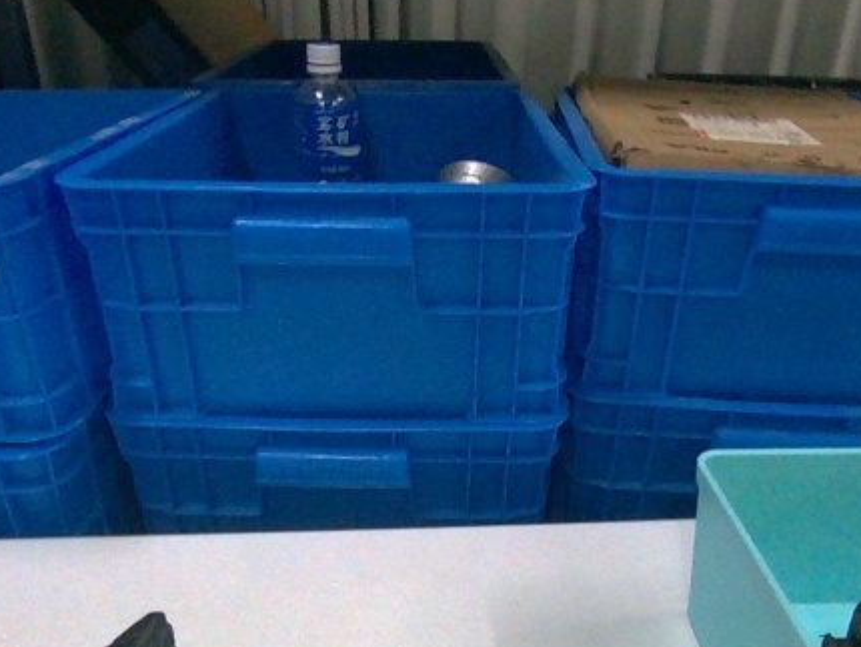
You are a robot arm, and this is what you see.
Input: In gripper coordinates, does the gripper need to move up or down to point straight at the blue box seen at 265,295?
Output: down
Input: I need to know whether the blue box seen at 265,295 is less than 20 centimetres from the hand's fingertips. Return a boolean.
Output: false
